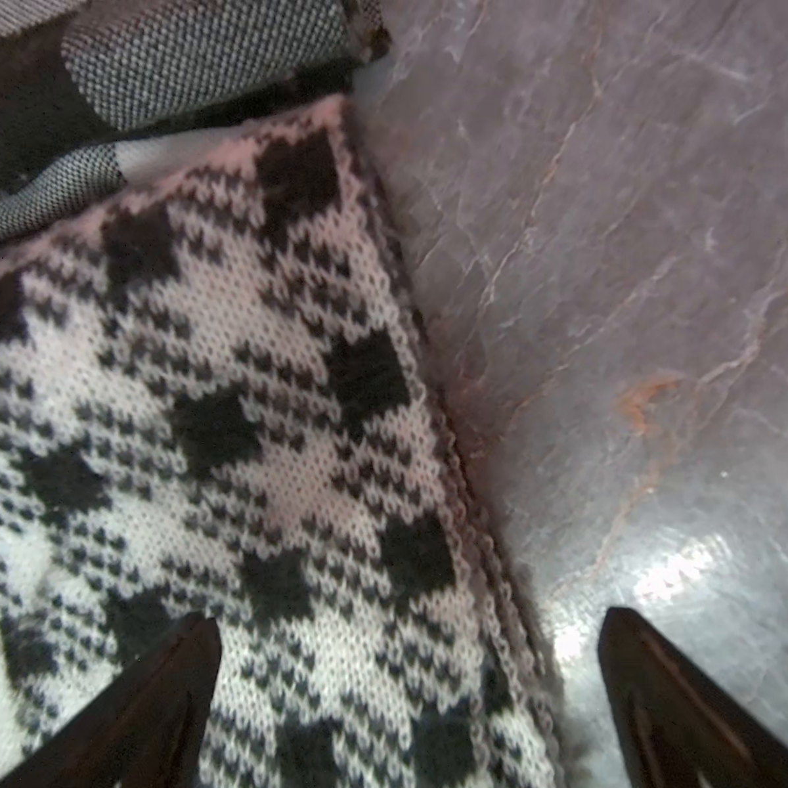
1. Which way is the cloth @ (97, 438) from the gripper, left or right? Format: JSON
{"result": "left"}
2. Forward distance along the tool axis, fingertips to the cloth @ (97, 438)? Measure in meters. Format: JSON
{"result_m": 0.042}
